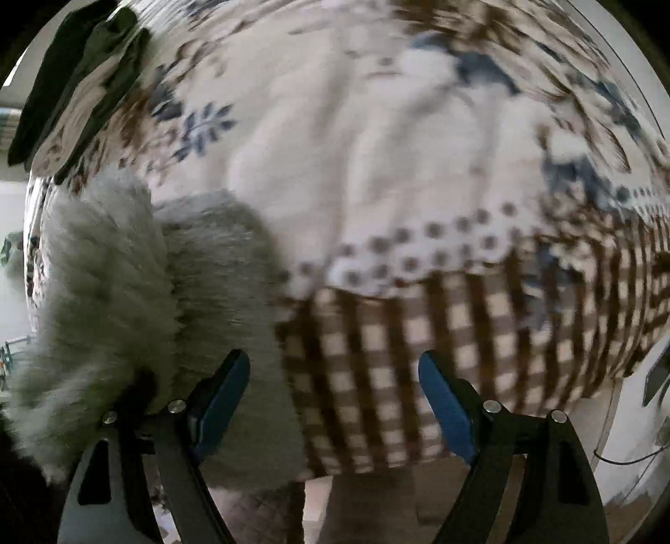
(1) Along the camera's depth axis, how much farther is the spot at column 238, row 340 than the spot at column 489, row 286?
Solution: 25 mm
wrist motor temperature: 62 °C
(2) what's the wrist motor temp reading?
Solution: 62 °C
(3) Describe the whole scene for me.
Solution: A wide-angle view looks down on a bed with a cream cover that has flowers, dots and a brown check border. A fluffy grey fabric item lies on the left, with some dark and beige cloth items in the upper left corner. Two dark gripper fingers with blue pads reach in from the bottom, and some floor and a dark cable show at the right.
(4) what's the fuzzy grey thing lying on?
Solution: A patterned bedspread
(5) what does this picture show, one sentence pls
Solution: A gripper with blue-padded fingers is over the edge of a bed with a floral and checked cover, next to a fluffy grey fabric item.
